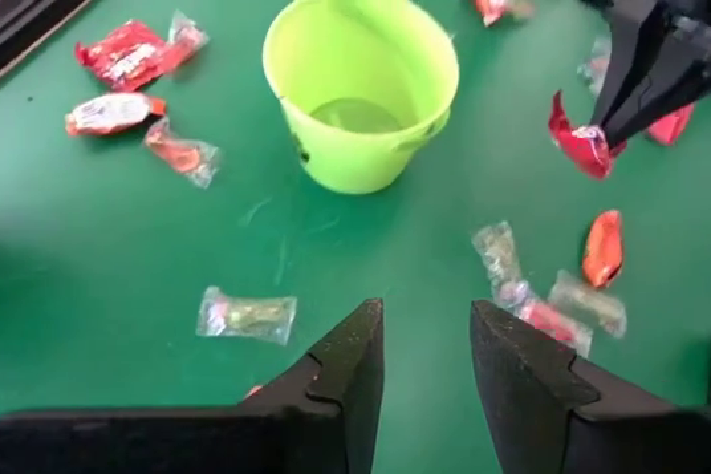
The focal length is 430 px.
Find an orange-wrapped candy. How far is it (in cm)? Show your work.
Position in the image: (605, 252)
Opposite edges: (586, 248), (622, 248)
Size in the image = 622 - 586 = 36 px
Physical size ≈ 3.5 cm
Depth = focal length × physical size / size in the image = 430 × 3.5 / 36 = 41.8 cm
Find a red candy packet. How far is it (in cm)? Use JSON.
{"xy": [581, 141], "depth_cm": 25.7}
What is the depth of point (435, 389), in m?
0.353
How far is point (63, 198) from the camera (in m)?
0.365
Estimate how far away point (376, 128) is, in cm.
43.2
